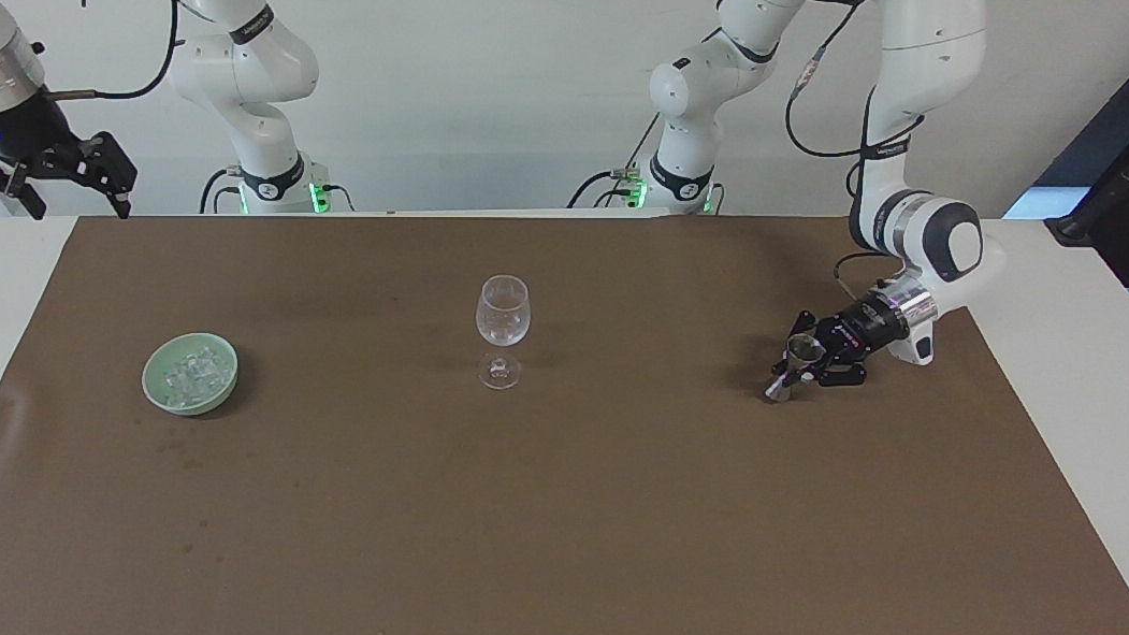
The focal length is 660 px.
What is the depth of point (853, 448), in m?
0.978
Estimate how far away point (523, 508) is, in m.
0.916
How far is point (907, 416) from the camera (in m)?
1.015
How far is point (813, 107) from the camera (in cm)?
182.1
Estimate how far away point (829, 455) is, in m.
0.969
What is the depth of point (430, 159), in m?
1.912
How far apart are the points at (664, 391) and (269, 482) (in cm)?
60.6
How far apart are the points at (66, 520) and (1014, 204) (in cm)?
273.8
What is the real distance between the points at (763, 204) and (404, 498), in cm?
169.0
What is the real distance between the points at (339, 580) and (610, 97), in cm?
143.1
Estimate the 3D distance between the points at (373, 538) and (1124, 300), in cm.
136.3
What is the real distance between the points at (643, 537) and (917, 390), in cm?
52.8
